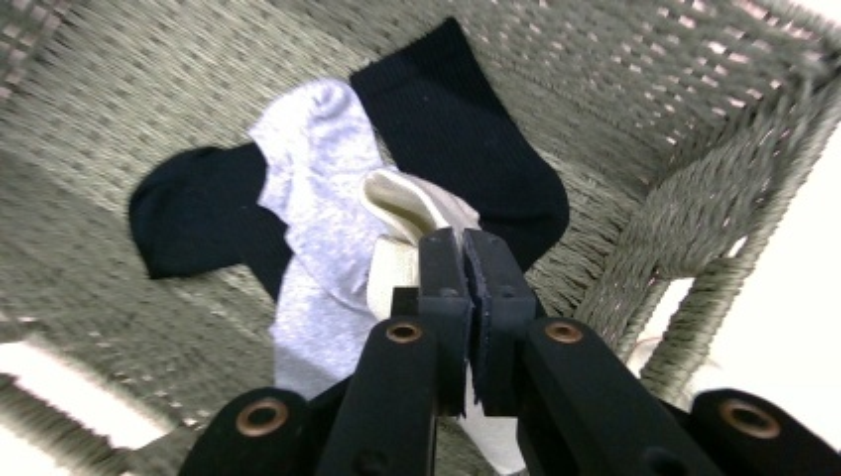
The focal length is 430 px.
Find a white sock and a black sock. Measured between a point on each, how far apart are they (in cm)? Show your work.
White sock: pixel (310, 133), depth: about 24.5 cm
Black sock: pixel (445, 125), depth: about 25.7 cm
Offset in the image plane: about 7.8 cm
Depth offset = 25.7 - 24.5 = 1.2 cm
Straight-line distance = sqrt(offset in the image plane^2 + depth offset^2) = sqrt(7.8^2 + 1.2^2) = 7.9 cm
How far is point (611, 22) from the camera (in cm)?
18.9
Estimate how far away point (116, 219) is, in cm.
26.6
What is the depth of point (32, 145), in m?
0.271
